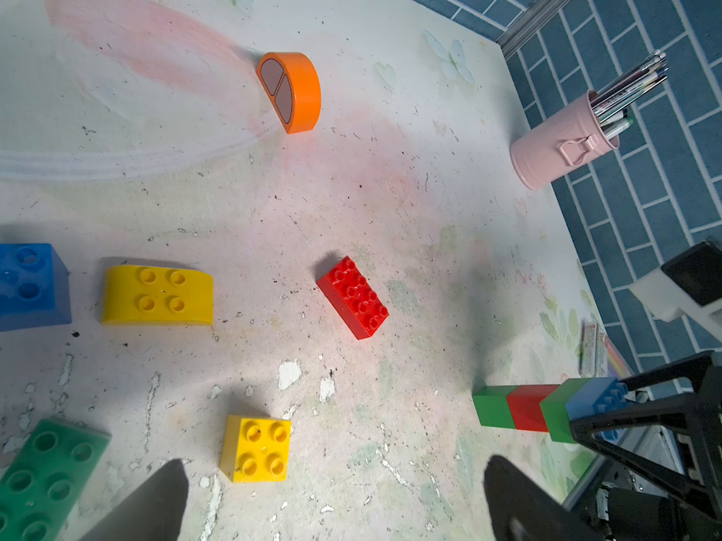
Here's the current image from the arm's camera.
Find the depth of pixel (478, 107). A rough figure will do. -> Pixel (478, 107) sits about 55 cm away.
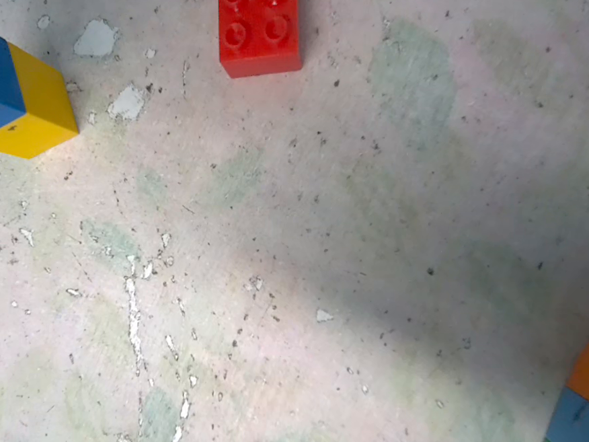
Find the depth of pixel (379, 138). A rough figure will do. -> Pixel (379, 138) sits about 20 cm away.
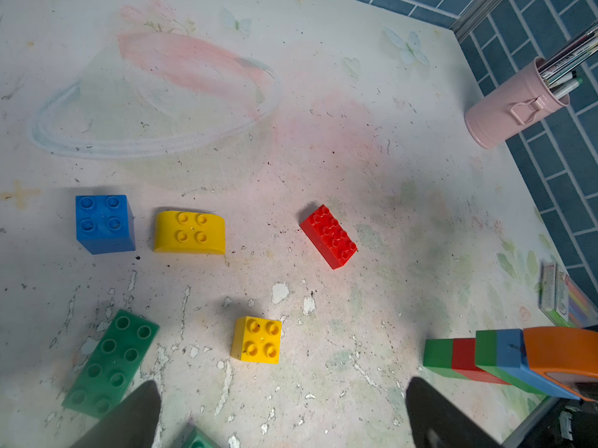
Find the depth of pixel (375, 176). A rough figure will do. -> Pixel (375, 176) sits about 38 cm away.
